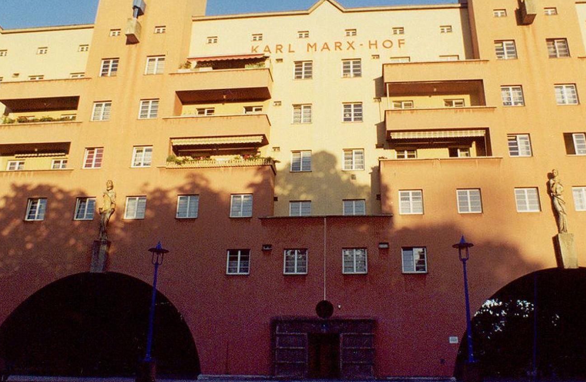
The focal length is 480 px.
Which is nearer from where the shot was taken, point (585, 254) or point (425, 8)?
point (585, 254)

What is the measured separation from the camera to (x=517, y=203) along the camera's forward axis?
2990cm

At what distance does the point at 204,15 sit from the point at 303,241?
78.4 ft

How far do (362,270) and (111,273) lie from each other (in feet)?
53.3

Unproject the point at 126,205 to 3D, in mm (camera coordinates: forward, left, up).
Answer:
(33013, 11250, -963)

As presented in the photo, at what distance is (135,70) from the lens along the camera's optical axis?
37001mm

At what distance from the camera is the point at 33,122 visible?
3659 cm

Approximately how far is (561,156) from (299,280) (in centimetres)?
1870

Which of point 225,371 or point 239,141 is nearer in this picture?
point 225,371

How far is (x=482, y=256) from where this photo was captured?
94.7 ft

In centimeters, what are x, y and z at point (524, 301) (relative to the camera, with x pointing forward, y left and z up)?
(4029, -1957, -935)

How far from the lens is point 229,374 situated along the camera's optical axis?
94.2 feet

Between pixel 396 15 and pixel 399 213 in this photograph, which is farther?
pixel 396 15

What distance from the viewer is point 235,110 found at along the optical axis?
37.0m

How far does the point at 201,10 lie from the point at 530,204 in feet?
103

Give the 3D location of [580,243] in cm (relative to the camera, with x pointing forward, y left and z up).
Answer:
(2842, -1736, -317)

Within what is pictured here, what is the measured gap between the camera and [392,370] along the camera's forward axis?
27.8m

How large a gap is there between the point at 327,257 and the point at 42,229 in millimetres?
19314

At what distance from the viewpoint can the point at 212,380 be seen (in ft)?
91.8

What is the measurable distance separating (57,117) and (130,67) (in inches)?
294

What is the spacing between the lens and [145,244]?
31736 millimetres
